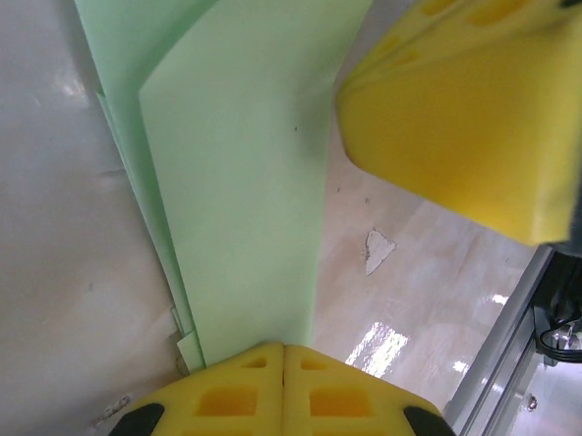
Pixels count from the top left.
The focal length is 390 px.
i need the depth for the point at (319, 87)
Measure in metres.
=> 0.089 metres.
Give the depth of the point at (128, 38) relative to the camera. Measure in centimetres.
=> 6.1 centimetres.
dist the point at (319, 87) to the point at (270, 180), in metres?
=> 0.025 metres.
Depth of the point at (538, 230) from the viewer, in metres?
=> 0.057 metres.
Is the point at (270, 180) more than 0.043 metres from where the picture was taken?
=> Yes.
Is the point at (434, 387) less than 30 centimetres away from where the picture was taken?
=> Yes.
